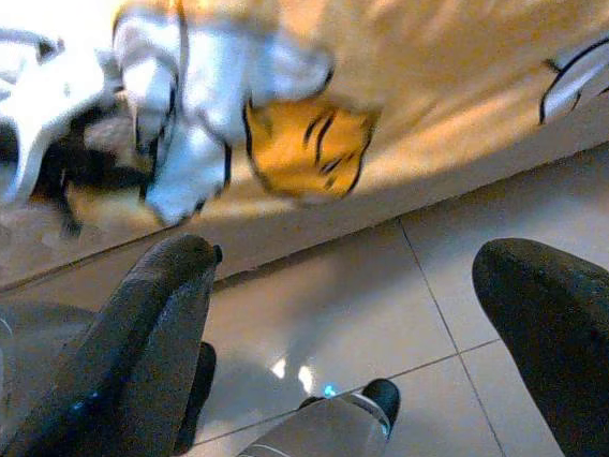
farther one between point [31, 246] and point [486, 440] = point [486, 440]
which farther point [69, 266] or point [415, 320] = point [415, 320]
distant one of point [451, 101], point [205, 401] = point [205, 401]
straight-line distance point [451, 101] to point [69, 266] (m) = 0.524
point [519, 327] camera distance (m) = 0.087
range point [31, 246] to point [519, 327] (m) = 0.569
